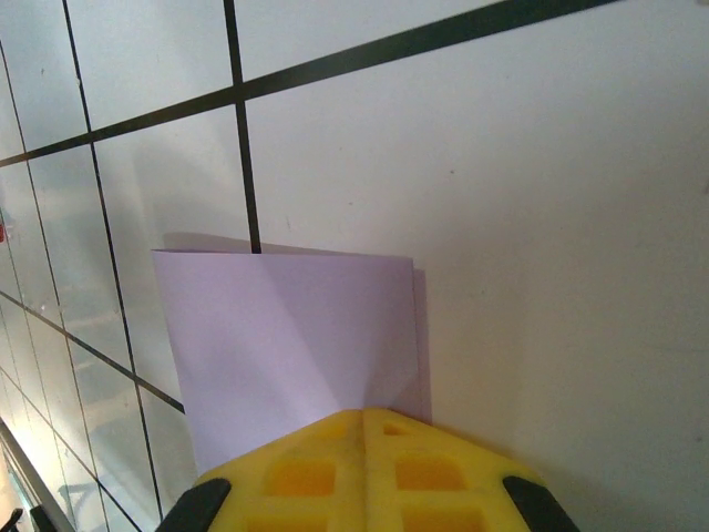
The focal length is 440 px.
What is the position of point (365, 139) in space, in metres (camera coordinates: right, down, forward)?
(0.002, -0.024, 0.079)

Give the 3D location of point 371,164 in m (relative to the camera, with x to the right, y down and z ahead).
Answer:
(0.003, -0.019, 0.080)

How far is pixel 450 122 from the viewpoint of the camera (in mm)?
68

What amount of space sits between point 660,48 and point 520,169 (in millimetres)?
20

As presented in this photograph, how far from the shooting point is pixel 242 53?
9.7 centimetres

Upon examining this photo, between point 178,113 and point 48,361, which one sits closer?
point 178,113

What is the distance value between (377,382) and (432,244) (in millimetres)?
32

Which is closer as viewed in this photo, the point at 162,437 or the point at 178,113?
the point at 178,113

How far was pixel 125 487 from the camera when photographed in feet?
0.773

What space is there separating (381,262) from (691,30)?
5.3 cm

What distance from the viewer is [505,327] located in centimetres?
6.9

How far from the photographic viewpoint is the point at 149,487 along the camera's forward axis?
0.680 ft

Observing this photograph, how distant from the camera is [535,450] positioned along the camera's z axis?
7.0 centimetres

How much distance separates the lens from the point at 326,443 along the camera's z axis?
75 millimetres

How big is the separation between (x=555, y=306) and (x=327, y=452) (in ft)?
0.139

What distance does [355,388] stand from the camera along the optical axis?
0.094m

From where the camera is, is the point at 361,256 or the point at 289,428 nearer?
the point at 361,256

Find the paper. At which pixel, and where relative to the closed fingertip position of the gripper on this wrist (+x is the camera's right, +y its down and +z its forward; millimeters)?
(289, 333), offset (-17, -20, 12)
